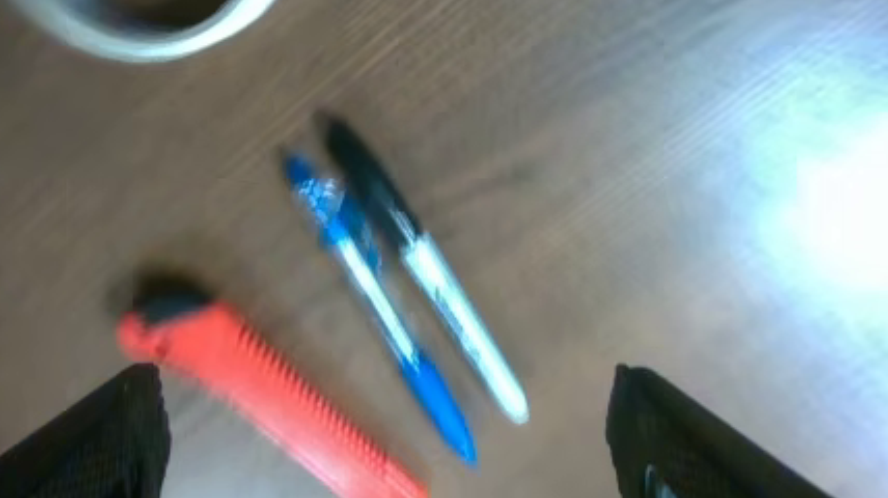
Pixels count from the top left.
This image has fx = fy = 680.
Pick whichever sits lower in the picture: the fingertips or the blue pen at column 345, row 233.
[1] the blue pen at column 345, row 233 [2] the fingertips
2

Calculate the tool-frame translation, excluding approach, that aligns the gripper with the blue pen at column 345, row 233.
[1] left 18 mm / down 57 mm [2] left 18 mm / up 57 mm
1

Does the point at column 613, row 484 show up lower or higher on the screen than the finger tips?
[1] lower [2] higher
1

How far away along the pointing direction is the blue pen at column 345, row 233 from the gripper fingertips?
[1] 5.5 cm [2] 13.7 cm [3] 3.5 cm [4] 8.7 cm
2

